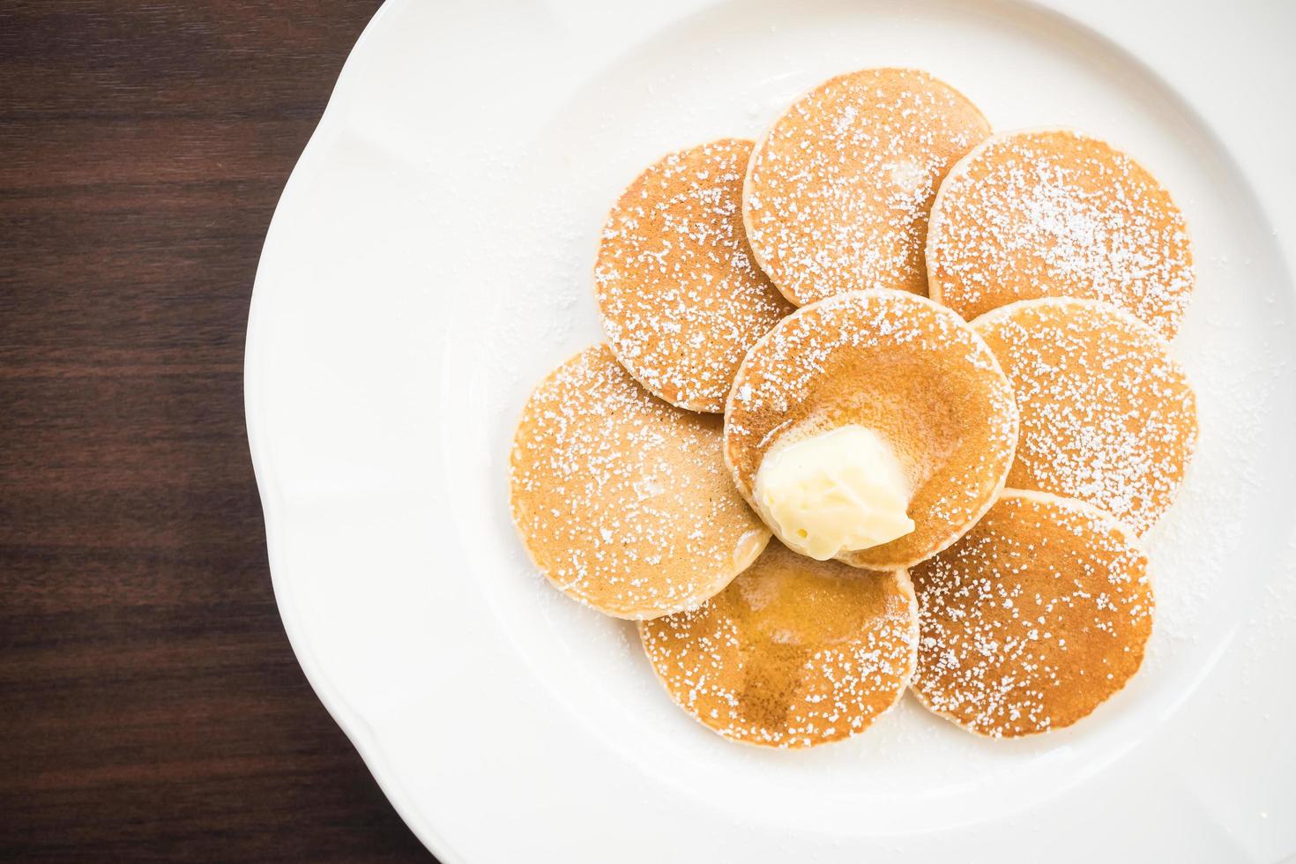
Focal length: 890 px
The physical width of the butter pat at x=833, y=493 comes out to 3.5 centimeters.
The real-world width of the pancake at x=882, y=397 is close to 6.8 centimeters.
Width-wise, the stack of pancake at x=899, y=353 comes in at 17.3 centimeters.
